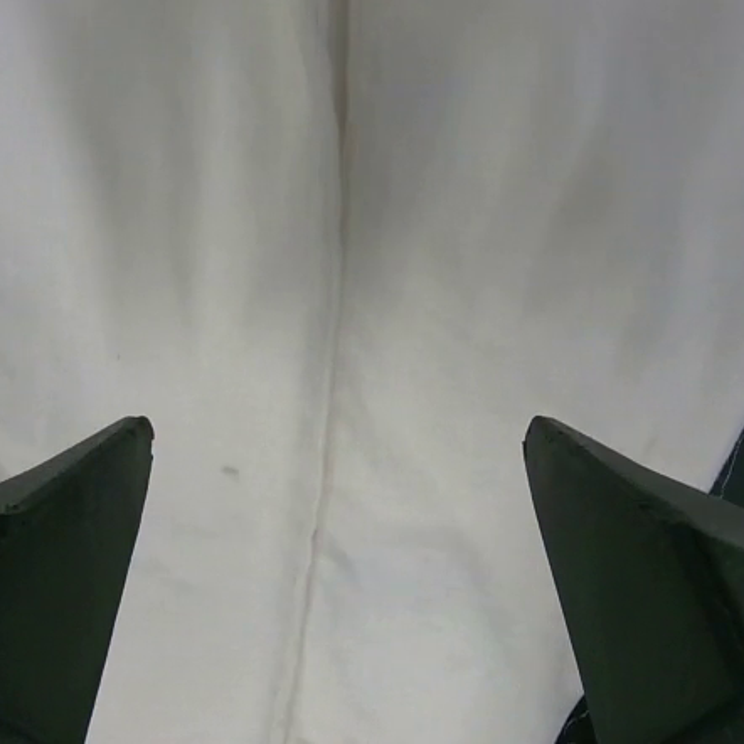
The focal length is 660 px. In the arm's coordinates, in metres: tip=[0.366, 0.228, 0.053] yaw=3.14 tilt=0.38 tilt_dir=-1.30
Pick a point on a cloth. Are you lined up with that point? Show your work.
Cloth: pixel (300, 206)
Spot straight below the gripper: (353, 342)
Offset right in the image ≈ -0.013 m
Offset up in the image ≈ 0.040 m
Image right, in the arm's axes = (cos(yaw), sin(yaw)) = (cos(3.14), sin(3.14)) = (-1.000, 0.002)
Image up, in the arm's axes = (-sin(yaw), cos(yaw)) = (-0.002, -1.000)
Move = offset right · image right + offset up · image up = -0.013 · (-1.000, 0.002) + 0.040 · (-0.002, -1.000) = (0.013, -0.040) m
Target = tip + move = (0.366, 0.228) + (0.013, -0.040) = (0.379, 0.188) m
Length of the move = √(0.013² + (-0.040)²) = 0.042 m
Lined up (within 0.02 m)? 0.042 ≥ 0.02, so no
